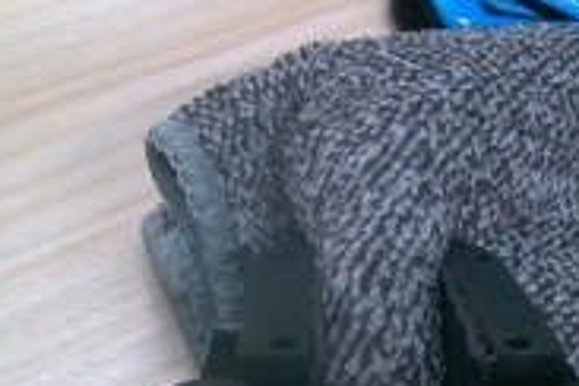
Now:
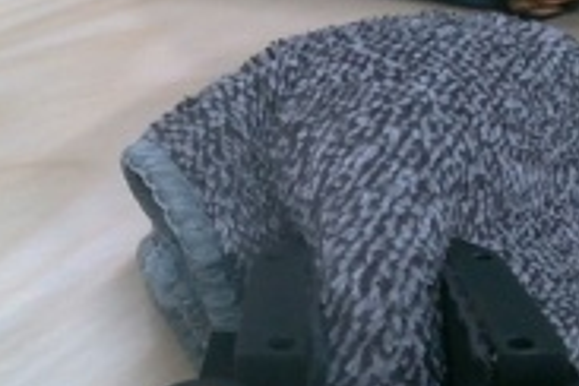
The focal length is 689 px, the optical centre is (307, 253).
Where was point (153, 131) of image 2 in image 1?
moved
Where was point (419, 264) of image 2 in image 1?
moved
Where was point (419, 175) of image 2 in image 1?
moved
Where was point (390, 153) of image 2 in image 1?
moved
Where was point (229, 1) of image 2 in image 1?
hidden
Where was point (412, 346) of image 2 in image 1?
moved
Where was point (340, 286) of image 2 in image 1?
moved
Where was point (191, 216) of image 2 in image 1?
moved
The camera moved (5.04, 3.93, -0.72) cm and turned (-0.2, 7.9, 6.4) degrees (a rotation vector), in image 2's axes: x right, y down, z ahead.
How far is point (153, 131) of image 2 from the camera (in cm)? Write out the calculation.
In image 1: it moved, so can't triangulate
Depth ≈ 9.2 cm
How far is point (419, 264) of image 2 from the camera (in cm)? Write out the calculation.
In image 1: it moved, so can't triangulate
Depth ≈ 8.0 cm
